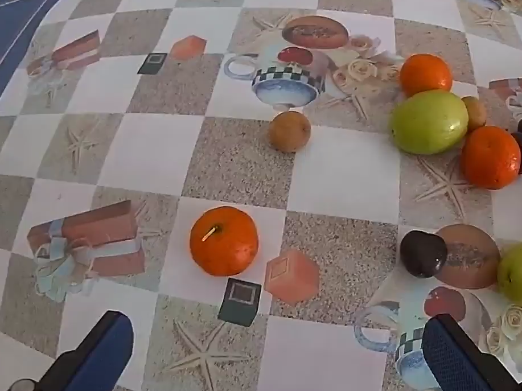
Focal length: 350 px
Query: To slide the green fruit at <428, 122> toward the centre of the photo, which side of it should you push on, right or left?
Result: right
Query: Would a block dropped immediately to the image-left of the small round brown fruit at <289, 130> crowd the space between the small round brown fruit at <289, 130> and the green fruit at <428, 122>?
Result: no
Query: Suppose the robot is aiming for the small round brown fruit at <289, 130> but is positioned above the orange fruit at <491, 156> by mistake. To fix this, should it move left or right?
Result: left
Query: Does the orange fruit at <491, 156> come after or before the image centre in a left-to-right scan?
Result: after
